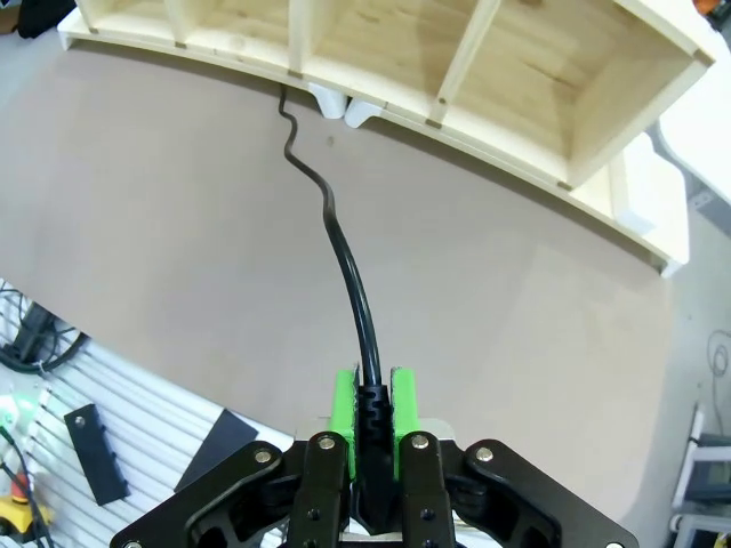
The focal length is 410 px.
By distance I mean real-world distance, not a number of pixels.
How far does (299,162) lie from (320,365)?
25.6 centimetres

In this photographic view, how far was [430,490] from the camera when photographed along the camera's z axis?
0.280 feet

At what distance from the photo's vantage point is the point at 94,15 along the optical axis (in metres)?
0.45

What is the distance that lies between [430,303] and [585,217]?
0.29m

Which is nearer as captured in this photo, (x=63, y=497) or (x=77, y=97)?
(x=63, y=497)

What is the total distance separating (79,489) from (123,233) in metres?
0.40

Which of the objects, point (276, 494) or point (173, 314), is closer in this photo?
point (276, 494)

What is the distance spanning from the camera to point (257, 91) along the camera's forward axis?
1.758 feet

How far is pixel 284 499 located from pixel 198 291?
393 millimetres

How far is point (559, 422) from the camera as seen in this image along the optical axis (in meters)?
0.47

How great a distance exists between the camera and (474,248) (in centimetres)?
51.4

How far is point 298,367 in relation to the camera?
44.2 centimetres

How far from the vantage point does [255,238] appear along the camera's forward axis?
477mm

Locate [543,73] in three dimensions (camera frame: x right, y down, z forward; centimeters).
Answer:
(26.8, -31.9, 52.8)

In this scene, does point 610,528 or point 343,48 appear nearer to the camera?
point 610,528

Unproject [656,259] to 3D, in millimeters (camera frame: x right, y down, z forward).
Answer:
(477, -41, 561)

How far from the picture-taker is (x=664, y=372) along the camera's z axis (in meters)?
0.51

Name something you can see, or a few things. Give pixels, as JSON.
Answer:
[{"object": "thin glossy black cable", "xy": [344, 244]}]
